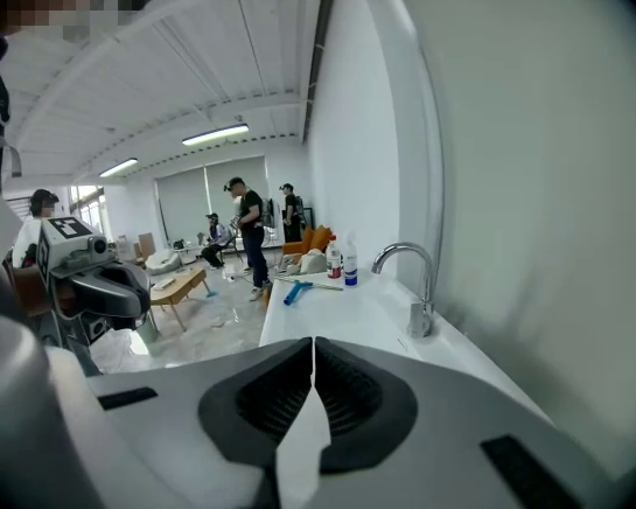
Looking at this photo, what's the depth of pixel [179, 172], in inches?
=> It's about 131.9 inches away.
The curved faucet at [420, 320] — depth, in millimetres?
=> Close to 389 millimetres.
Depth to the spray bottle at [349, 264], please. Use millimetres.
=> Estimated at 720 millimetres.
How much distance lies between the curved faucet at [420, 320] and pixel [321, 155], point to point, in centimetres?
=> I'd say 218.2 centimetres.
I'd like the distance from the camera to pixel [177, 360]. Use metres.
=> It's 1.169 metres away.
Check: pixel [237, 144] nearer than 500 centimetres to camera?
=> Yes.
